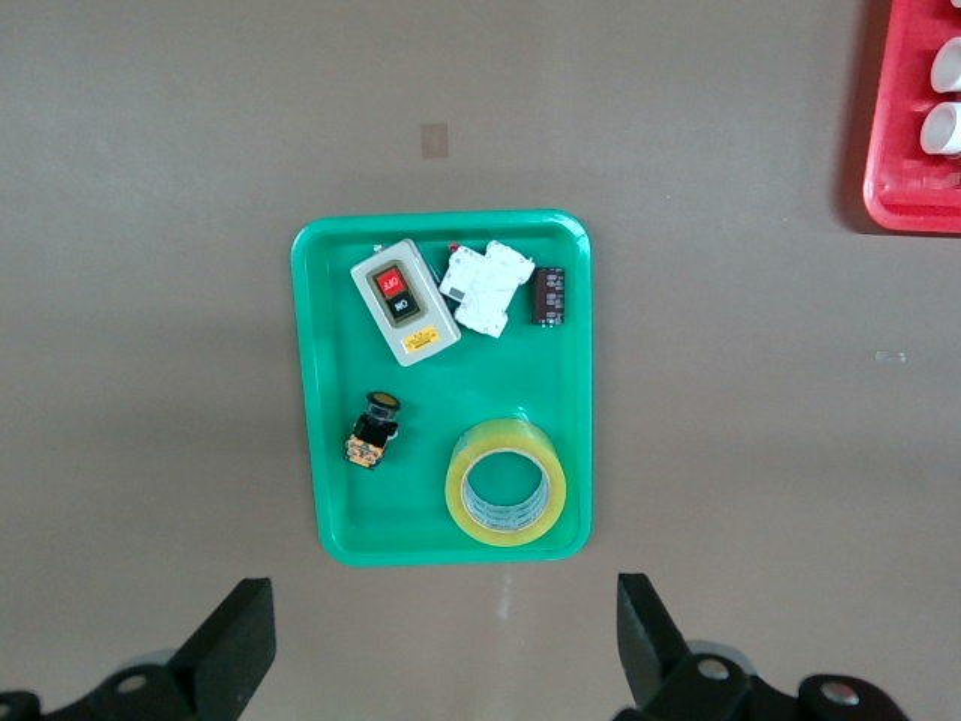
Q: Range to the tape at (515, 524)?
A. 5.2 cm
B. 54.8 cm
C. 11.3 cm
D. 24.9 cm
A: B
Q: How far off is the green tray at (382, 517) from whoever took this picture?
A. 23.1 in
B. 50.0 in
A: A
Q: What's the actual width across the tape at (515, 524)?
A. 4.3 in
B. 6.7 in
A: A
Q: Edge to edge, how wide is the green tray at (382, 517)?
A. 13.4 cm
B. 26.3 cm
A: B
